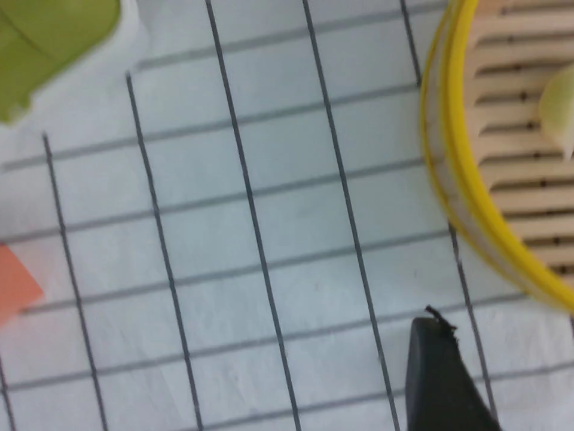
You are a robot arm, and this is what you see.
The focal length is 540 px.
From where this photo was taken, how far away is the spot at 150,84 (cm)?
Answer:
Approx. 29.0 centimetres.
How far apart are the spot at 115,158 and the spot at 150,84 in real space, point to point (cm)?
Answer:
Approx. 4.4 centimetres.
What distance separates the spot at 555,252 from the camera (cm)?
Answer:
Approx. 24.5 centimetres.
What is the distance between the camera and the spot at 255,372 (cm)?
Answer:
Approx. 27.9 centimetres.
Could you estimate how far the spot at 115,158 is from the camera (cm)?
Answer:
Approx. 28.9 centimetres.
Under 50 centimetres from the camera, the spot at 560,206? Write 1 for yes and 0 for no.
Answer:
1
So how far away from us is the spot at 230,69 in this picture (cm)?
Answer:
Approx. 28.7 centimetres.
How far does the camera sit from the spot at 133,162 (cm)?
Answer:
Approx. 28.8 centimetres.
